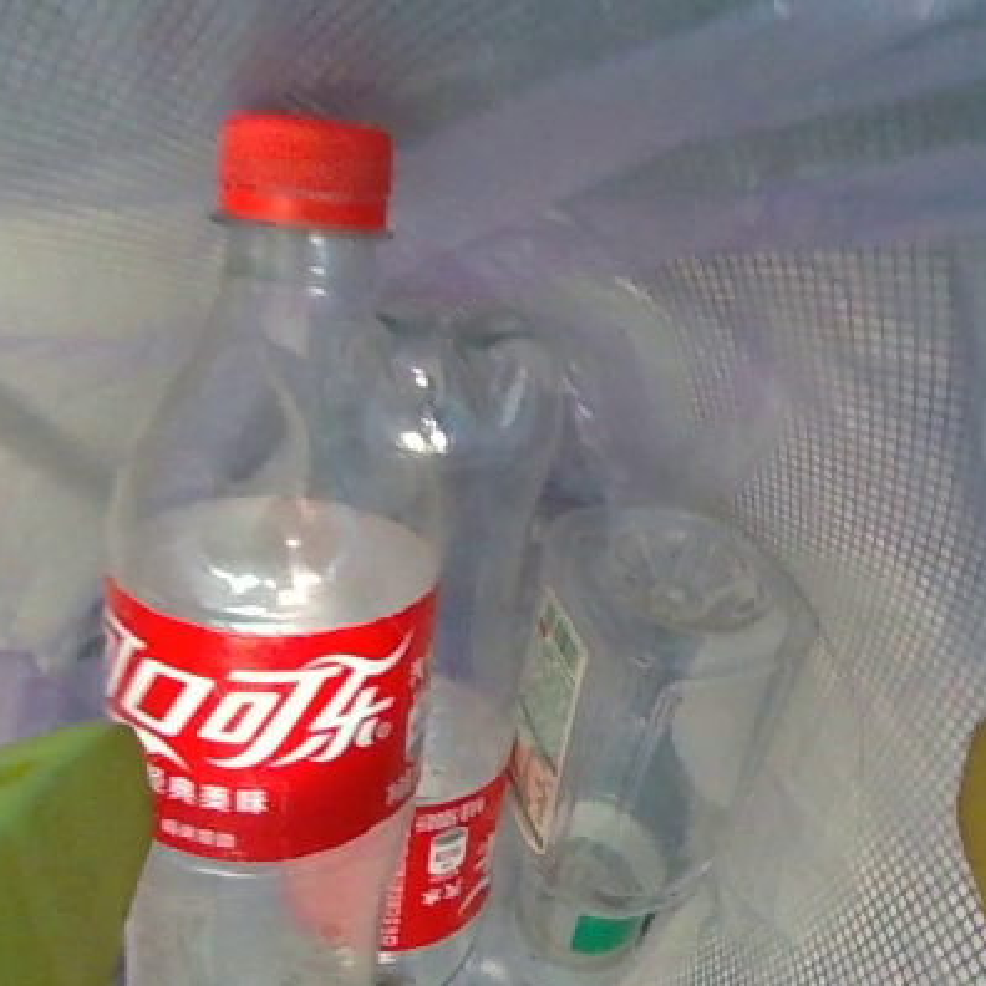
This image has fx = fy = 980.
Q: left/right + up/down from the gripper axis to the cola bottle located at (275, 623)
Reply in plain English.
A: The gripper should go 4.6 centimeters to the left and 3.3 centimeters down.
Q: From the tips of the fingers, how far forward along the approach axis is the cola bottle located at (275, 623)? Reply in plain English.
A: Around 6.3 centimeters forward.
